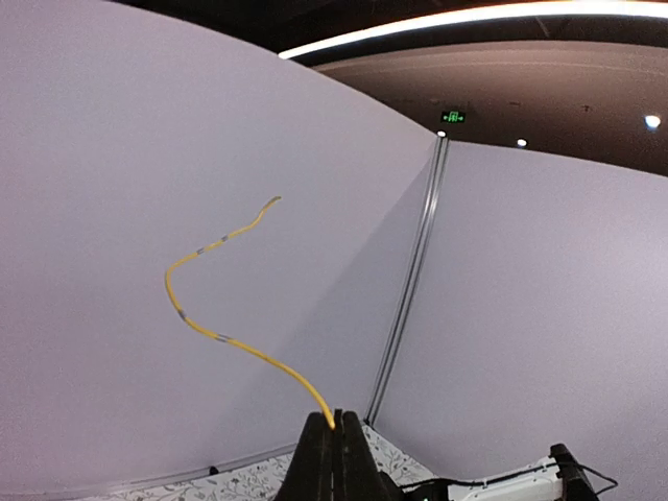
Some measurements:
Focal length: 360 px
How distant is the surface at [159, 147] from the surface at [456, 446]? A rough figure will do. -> 105 cm
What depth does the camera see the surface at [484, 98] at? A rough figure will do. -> 296 cm
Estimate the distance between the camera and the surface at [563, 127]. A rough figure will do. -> 279 cm
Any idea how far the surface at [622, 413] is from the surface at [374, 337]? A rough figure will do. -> 72 cm
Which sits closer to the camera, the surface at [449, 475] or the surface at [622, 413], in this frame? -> The surface at [622, 413]
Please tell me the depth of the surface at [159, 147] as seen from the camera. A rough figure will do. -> 52 cm
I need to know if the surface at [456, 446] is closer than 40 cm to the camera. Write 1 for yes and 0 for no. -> 0
